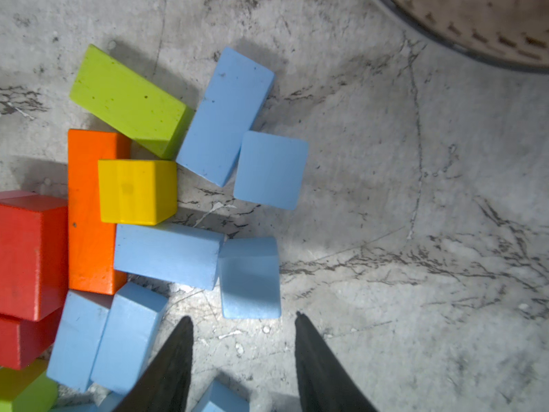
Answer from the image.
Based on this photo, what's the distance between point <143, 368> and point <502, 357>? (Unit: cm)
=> 21.5cm
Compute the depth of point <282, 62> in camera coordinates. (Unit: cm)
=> 12.7cm
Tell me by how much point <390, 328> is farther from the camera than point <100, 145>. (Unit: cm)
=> 3.6cm
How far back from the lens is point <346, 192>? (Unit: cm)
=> 13.8cm
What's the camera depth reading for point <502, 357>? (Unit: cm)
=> 15.5cm
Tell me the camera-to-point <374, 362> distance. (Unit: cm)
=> 15.3cm
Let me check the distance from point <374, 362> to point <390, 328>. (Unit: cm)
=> 2.3cm
